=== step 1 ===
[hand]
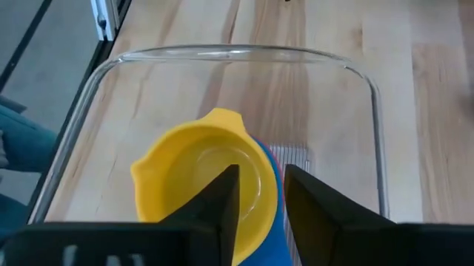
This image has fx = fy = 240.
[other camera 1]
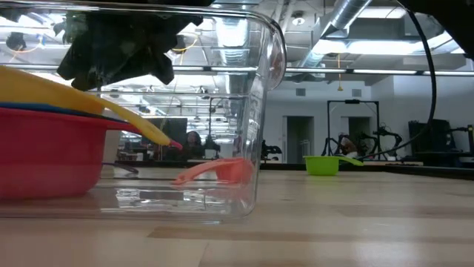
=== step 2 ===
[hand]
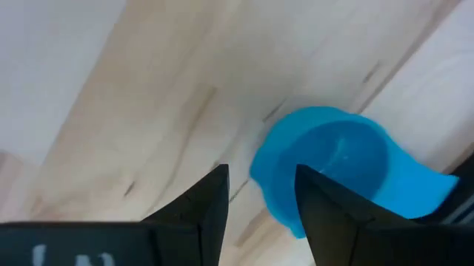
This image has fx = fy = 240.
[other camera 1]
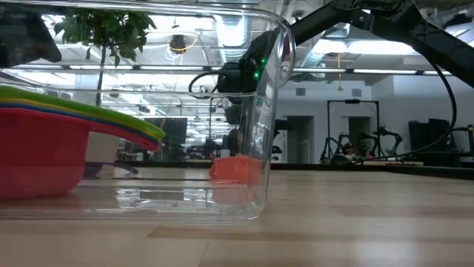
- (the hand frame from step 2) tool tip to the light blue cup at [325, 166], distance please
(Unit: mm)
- 38 mm
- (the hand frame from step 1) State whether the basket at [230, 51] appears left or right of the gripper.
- Left
